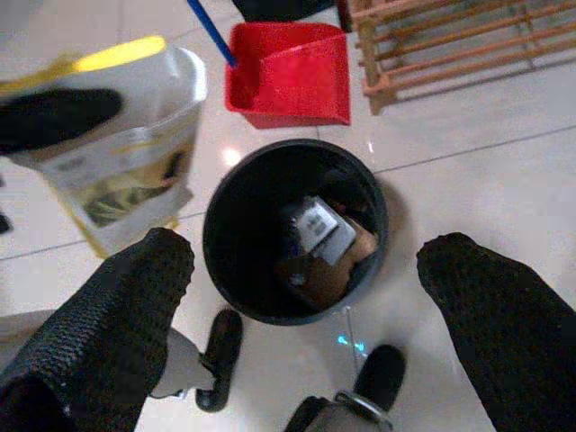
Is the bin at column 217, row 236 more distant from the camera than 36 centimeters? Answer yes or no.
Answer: yes
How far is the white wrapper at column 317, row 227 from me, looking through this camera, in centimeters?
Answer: 62.6
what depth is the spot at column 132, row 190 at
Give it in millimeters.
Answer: 272
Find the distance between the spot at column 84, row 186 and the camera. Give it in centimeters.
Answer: 24.6
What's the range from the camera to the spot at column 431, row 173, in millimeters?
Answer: 656
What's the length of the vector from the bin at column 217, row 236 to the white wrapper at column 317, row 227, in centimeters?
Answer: 17.6
